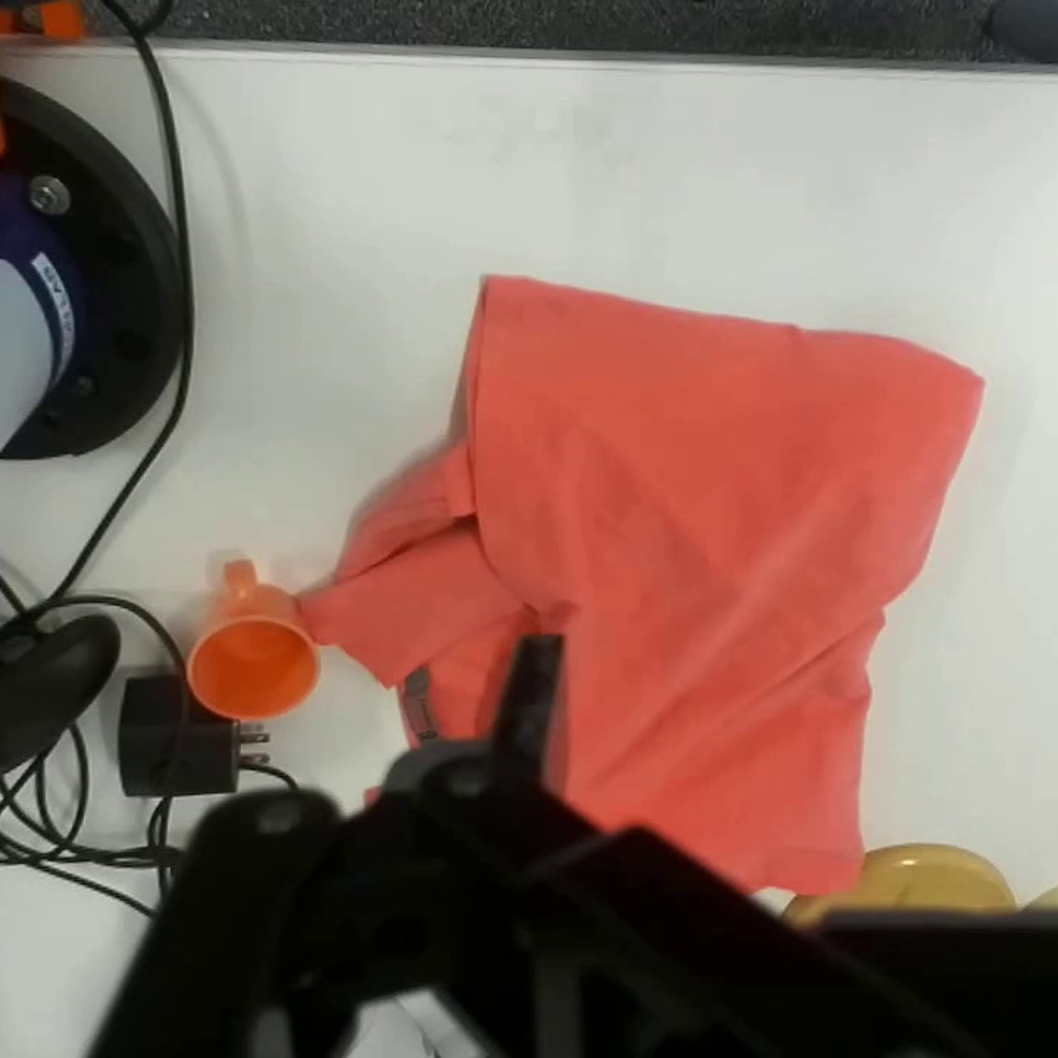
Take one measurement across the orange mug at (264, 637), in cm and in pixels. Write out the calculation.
Physical span ~ 6.5 cm
Endpoints: (233, 719), (283, 589)
Span in the image = sqrt((283 - 233)**2 + (719 - 589)**2) = 139 px
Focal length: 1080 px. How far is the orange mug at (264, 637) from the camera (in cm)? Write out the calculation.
Distance from the camera = focal length * physical span / span in the image = 1080 * 6.5 / 139 = 50.5 cm
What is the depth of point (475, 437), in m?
0.473
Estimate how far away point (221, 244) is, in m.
0.445
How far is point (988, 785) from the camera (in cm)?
67.6
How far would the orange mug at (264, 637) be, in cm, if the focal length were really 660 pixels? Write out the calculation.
Distance from the camera = focal length * physical span / span in the image = 660 * 6.5 / 139 = 30.9 cm
